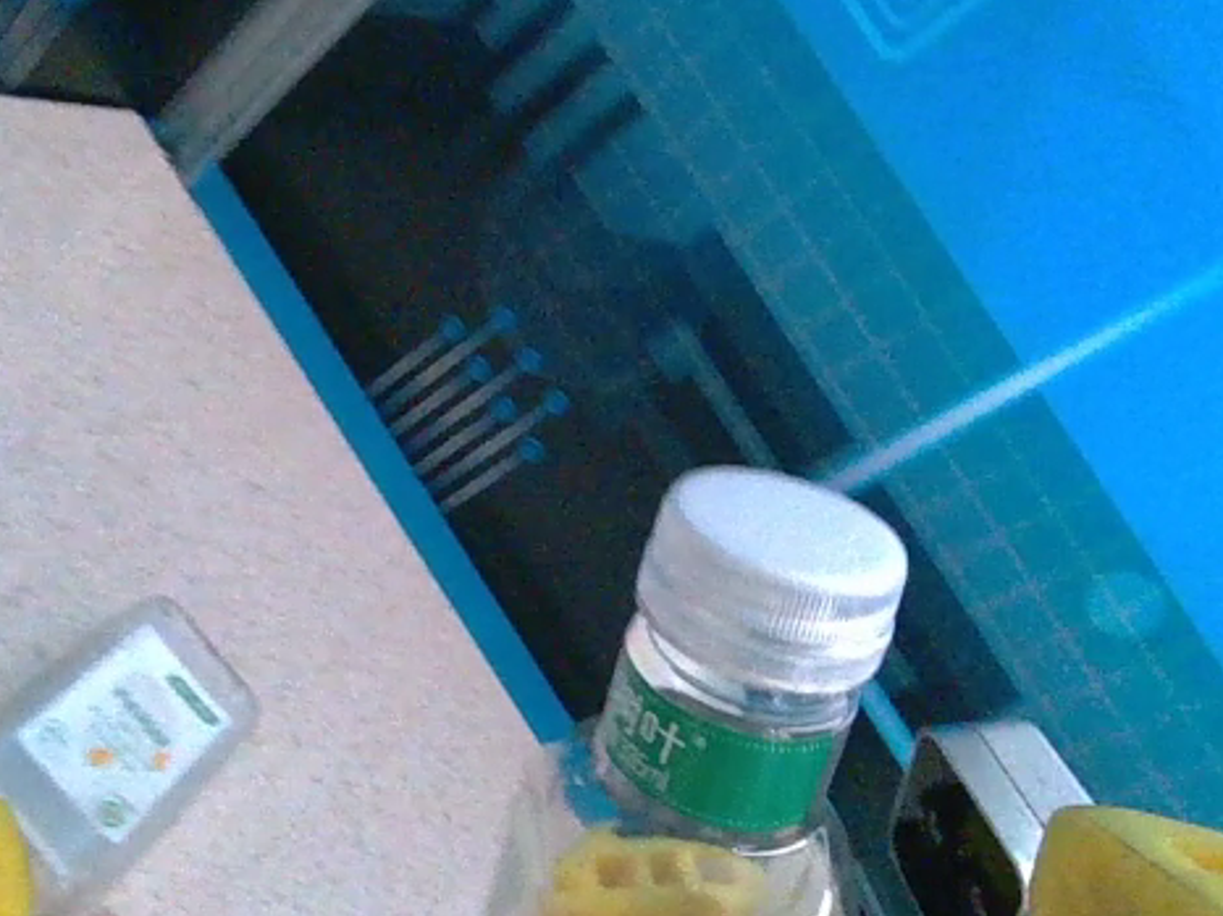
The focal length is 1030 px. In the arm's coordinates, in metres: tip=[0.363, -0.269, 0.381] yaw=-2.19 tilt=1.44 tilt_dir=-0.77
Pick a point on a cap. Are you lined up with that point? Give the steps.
Cap: at (770, 578)
Spot straight below the gripper: below the picture
Gap right in the picture ≈ 0.044 m
Gap up in the picture ≈ 0.062 m
Picture right, in the arm's axes = (cos(yaw), sin(yaw)) = (cos(-2.19), sin(-2.19)) = (-0.580, -0.814)
Picture up, in the arm's axes = (-sin(yaw), cos(yaw)) = (0.814, -0.580)
Move = gap right × picture right + gap up × picture up = 0.044 × (-0.580, -0.814) + 0.062 × (0.814, -0.580) = (0.025, -0.072) m
New position = tip + move = (0.363, -0.269) + (0.025, -0.072) = (0.388, -0.341) m
Length of the move = √(0.025² + (-0.072)²) = 0.076 m
Lined up (within 0.02 m)? 0.076 ≥ 0.02, so no
